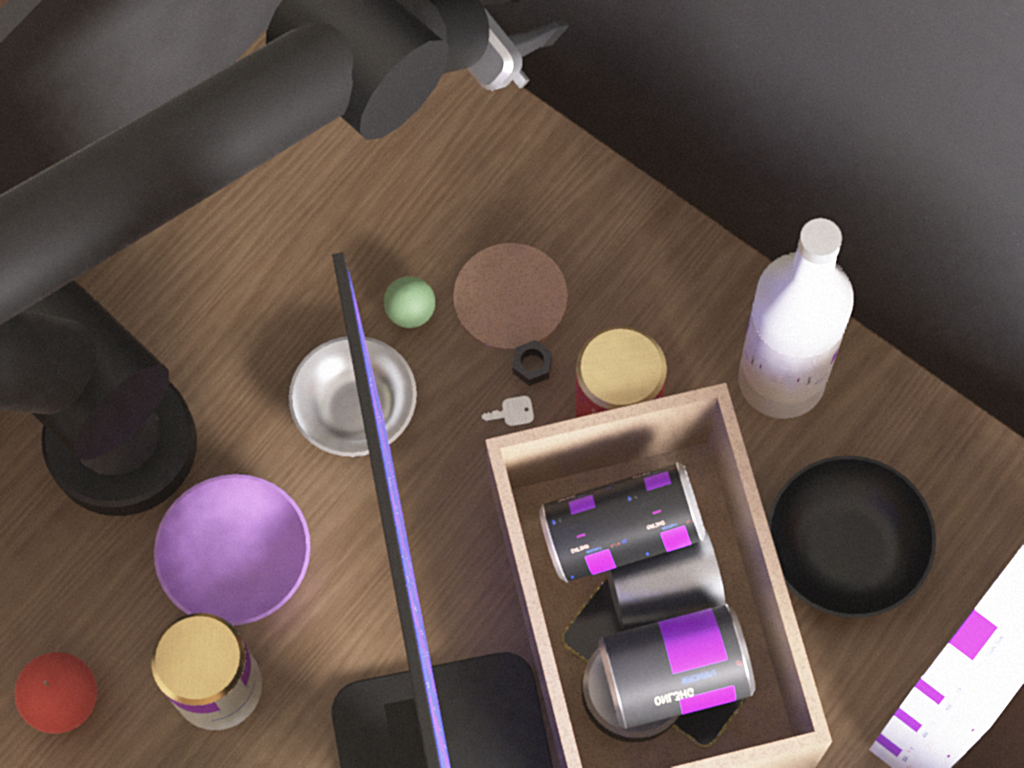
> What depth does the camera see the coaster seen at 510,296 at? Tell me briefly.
1.91 metres or so.
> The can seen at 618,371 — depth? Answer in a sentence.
I'd estimate 1.77 metres.
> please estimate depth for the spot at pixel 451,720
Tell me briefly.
1.78 metres from the camera.
